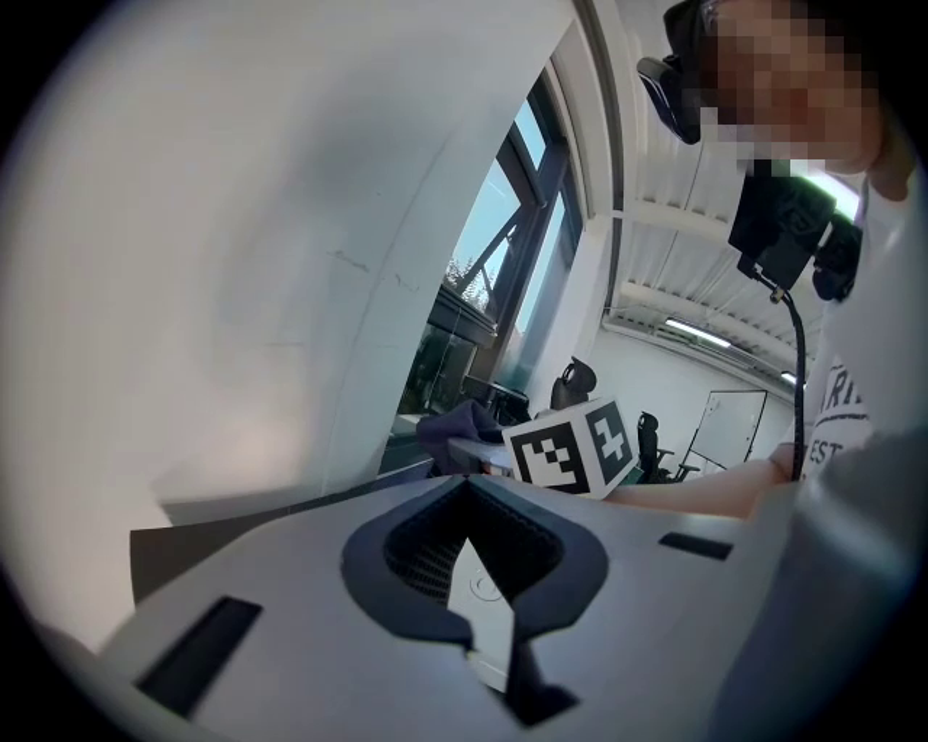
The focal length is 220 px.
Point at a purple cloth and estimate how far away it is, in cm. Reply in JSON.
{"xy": [469, 420], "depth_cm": 28.4}
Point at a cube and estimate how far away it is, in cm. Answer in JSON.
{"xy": [574, 449], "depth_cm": 13.6}
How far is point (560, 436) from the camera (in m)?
0.14
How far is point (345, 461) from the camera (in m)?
0.27
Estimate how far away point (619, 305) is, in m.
3.44
